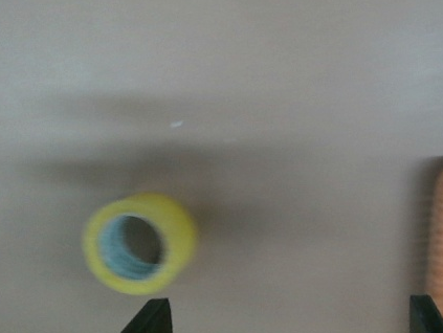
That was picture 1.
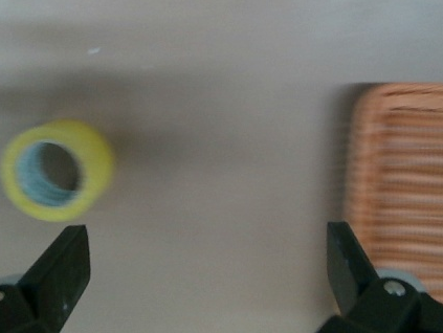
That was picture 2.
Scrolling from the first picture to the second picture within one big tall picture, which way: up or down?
down

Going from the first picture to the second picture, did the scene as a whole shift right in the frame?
no

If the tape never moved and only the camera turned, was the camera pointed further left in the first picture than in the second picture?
yes

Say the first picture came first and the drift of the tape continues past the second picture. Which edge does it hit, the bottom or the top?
the top

